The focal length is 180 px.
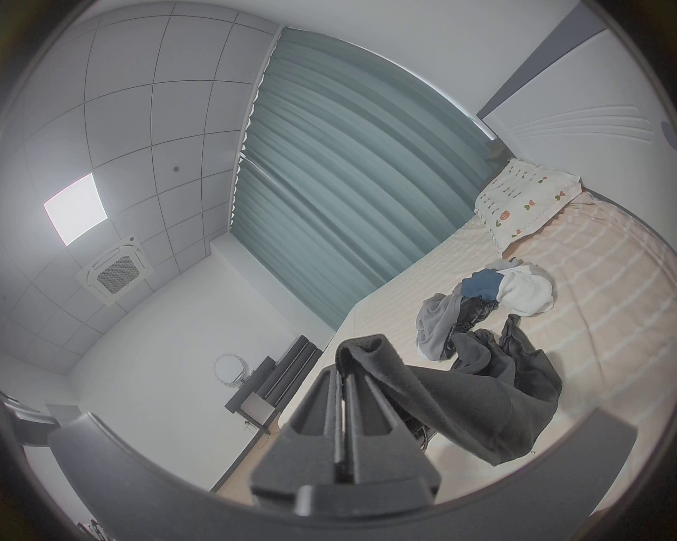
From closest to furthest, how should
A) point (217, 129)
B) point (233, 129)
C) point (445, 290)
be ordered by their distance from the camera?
point (445, 290) < point (217, 129) < point (233, 129)

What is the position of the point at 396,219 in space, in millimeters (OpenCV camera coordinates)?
(556, -483, 1643)

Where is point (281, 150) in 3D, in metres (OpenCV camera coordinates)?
(-0.633, -1.349, 1.787)

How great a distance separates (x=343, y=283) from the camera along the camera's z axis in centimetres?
248.3

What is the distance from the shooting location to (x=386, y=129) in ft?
4.079

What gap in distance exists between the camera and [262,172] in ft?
6.768

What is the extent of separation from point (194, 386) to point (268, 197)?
9.919 feet

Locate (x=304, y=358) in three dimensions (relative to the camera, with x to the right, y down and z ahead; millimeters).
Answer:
(-540, 1437, 2773)

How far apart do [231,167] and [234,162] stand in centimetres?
8.0

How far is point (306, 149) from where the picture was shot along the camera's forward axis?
164.8 centimetres

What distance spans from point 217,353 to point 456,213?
3.617 meters

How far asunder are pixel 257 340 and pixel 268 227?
6.149ft

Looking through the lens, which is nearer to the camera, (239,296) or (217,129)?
(217,129)

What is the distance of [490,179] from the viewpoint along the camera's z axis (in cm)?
101.3

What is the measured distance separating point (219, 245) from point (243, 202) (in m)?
1.016

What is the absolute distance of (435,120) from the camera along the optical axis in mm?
1038

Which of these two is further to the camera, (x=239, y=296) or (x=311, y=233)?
(x=239, y=296)

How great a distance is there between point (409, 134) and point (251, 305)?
10.819 feet

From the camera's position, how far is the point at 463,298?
0.523 metres

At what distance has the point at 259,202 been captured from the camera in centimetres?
240.8

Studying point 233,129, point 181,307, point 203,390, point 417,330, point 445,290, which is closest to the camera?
point 417,330

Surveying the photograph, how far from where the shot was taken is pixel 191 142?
1.365m

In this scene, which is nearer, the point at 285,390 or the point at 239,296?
the point at 285,390
